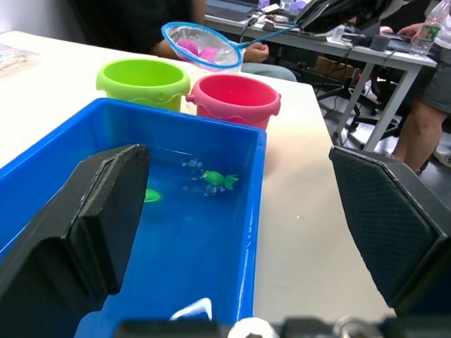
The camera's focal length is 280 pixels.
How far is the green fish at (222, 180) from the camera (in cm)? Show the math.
Real size ≈ 3.7 cm
Edges: (202, 177), (235, 182)
Size in pixels = sqrt((235 - 202)^2 + (182 - 177)^2) = 33 px
Distance from the camera = focal length * real size / size in pixels = 280 * 3.7 / 33 = 31.4 cm
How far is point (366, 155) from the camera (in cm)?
7.9
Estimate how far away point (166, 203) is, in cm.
27.9
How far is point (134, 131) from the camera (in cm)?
32.1
